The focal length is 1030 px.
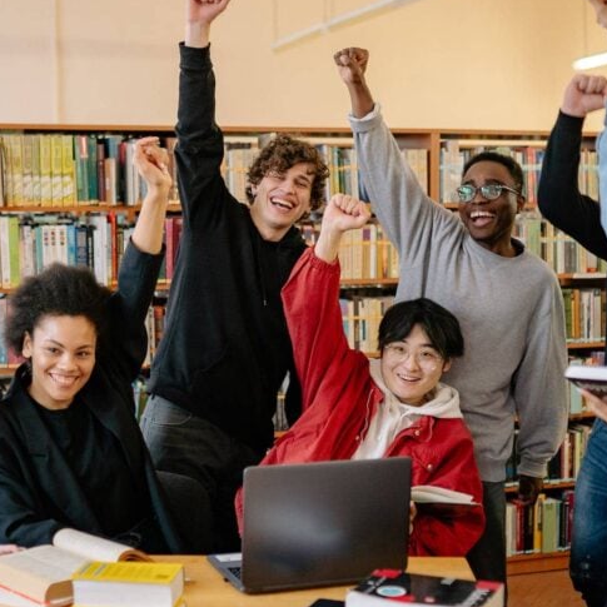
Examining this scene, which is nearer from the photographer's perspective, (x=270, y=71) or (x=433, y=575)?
(x=433, y=575)

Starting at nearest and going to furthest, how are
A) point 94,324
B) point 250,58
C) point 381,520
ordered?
1. point 381,520
2. point 94,324
3. point 250,58

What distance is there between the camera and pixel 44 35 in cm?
627

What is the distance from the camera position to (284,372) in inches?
110

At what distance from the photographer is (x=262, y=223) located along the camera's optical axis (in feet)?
9.14

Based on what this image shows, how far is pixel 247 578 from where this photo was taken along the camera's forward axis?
202cm

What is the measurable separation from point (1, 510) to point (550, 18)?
5.85 metres

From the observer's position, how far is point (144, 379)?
16.5 ft

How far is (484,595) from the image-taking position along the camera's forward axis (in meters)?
1.83

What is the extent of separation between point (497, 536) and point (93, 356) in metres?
1.13

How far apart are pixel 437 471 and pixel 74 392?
2.90 feet

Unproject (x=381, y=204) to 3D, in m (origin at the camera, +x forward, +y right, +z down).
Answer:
(2.71, 0.21, -0.26)

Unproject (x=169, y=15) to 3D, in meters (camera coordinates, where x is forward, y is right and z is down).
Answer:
(6.40, -0.84, -1.80)

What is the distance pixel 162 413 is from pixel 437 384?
2.39ft

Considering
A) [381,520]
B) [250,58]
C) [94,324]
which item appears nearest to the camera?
[381,520]

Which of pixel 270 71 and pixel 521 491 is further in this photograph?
pixel 270 71

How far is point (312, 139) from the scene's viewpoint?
5.29 metres

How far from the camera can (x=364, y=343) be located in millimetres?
5204

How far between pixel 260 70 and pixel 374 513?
496 centimetres

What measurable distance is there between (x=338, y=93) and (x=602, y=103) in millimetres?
4549

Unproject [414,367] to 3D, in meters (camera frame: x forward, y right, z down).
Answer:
(2.58, 0.28, 0.16)

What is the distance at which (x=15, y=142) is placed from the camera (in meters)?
4.87

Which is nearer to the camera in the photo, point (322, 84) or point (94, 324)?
point (94, 324)
